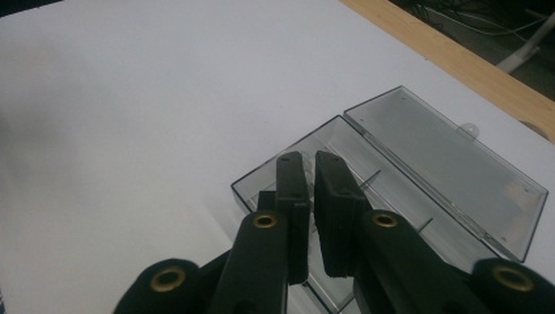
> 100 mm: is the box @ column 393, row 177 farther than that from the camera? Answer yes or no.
Yes.
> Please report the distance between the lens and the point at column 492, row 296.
52 mm.
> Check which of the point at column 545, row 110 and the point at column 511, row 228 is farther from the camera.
The point at column 545, row 110.
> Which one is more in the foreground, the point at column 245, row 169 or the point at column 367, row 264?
The point at column 367, row 264.
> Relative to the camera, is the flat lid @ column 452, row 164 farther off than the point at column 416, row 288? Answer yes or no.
Yes.
